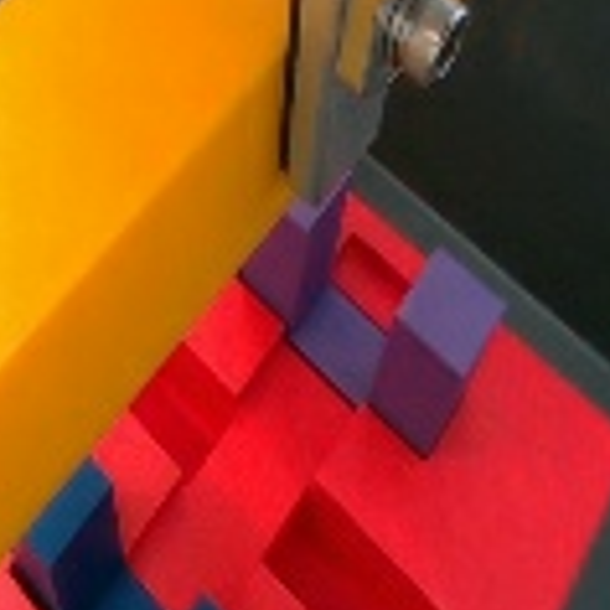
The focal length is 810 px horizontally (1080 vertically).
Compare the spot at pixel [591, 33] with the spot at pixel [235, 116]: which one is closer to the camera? the spot at pixel [235, 116]
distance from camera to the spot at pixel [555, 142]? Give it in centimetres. roughly 39.2 cm
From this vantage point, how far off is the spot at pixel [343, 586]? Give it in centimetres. roughly 36.5 cm
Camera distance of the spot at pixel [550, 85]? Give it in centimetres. roughly 37.7 cm
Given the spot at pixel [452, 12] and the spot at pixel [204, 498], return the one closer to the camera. the spot at pixel [452, 12]
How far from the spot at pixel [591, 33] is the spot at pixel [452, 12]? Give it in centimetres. roughly 27.5 cm
